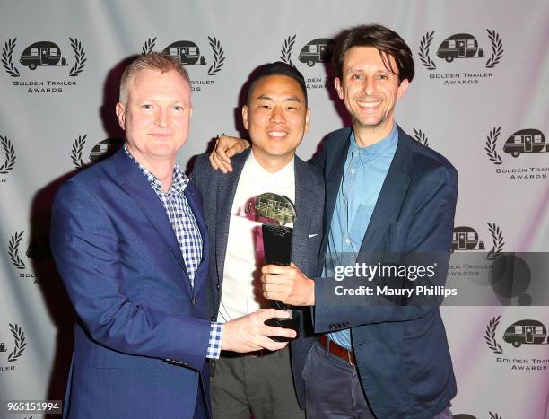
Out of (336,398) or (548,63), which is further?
(548,63)

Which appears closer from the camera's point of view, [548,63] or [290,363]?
[290,363]

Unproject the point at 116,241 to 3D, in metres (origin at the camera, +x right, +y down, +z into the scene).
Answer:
(-0.57, 0.12, 1.80)

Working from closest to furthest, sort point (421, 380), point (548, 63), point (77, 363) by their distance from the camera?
1. point (77, 363)
2. point (421, 380)
3. point (548, 63)

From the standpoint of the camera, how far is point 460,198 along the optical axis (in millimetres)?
3471

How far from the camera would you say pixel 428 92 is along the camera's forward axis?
339 cm

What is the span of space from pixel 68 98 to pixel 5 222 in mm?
975

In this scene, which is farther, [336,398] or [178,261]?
[336,398]

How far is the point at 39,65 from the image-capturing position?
3.41 meters

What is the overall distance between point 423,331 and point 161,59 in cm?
169

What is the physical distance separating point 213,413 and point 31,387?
1.79m

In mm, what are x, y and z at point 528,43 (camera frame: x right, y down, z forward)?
(1710, -1116, 3330)

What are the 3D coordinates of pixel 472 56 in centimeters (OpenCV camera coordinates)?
(134, -104, 336)

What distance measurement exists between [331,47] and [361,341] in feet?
6.62

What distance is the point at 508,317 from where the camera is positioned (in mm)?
3516

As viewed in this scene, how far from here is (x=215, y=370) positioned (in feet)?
8.48

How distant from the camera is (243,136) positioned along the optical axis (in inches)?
137

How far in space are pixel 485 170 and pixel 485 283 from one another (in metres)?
0.80

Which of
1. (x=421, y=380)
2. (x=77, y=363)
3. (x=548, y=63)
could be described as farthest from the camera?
(x=548, y=63)

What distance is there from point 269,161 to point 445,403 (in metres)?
1.46

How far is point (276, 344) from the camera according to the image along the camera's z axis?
185cm

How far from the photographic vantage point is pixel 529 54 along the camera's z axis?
131 inches

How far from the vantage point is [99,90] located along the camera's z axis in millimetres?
3406
